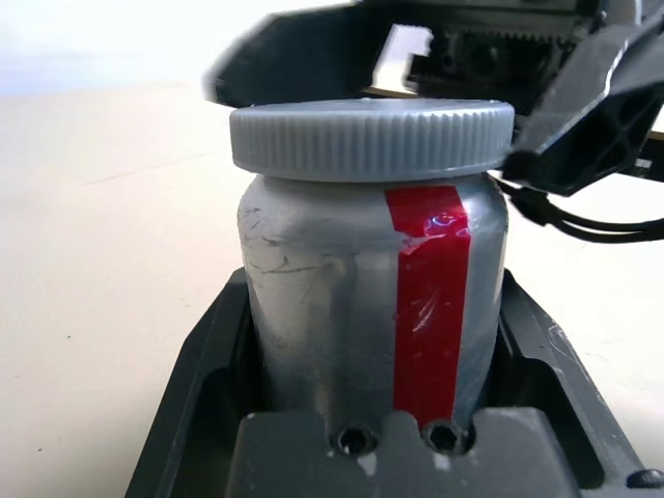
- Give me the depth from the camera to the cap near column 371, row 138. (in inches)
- 2.8 inches.
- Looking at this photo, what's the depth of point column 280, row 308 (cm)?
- 8.9 centimeters.
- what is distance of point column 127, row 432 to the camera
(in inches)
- 7.3 inches.
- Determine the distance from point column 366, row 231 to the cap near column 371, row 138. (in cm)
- 1.7 centimeters.
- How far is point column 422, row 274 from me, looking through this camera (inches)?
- 3.1 inches.
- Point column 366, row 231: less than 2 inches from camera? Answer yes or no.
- No.
